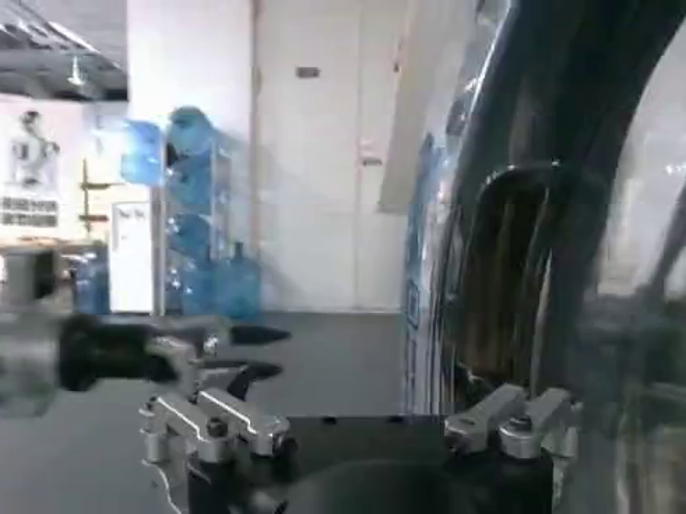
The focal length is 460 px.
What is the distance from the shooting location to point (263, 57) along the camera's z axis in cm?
285.4

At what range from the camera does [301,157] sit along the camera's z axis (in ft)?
9.39

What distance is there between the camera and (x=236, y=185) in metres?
2.83

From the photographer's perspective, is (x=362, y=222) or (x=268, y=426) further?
(x=362, y=222)

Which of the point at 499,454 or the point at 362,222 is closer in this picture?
the point at 499,454

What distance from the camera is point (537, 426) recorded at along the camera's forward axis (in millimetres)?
144

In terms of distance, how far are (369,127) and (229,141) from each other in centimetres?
86.4

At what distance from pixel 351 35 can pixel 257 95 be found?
2.251ft

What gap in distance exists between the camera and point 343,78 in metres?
2.87

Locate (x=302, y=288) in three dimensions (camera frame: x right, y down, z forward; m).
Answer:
(-0.253, 0.196, 2.870)

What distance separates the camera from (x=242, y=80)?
285.2 cm

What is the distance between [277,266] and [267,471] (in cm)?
275.7

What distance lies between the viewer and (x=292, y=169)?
112.67 inches

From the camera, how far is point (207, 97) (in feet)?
9.33

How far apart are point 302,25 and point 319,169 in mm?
891

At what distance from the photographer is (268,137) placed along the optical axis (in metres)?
2.86

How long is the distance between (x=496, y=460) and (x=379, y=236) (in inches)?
108.81

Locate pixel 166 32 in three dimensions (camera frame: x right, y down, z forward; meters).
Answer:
(-1.087, -1.379, 2.838)

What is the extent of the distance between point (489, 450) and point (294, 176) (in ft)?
9.18

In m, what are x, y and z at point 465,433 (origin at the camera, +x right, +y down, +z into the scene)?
(0.037, 0.053, 0.138)
